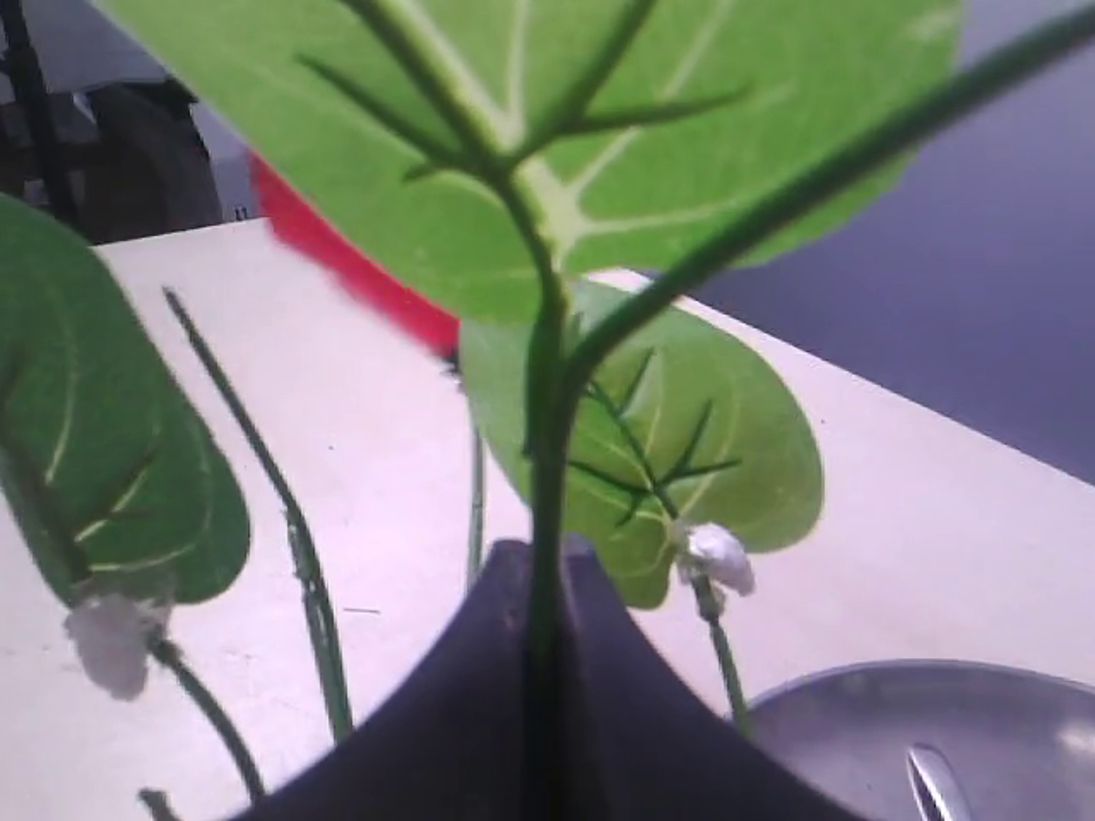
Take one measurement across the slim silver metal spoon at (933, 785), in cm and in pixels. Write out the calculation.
True span ≈ 1.4 cm
Endpoints: (915, 793), (956, 777)
Apparent span = √((956 − 915)² + (793 − 777)²) = 44 px
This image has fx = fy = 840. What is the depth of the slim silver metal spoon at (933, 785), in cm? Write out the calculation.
Distance from the camera = focal length × true span / apparent span = 840 × 1.4 / 44 = 26.7 cm
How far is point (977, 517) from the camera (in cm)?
39.1
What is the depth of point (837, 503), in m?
0.40
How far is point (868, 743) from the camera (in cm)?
28.3
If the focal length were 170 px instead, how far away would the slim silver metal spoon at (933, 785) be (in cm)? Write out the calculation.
Distance from the camera = focal length × true span / apparent span = 170 × 1.4 / 44 = 5.4 cm
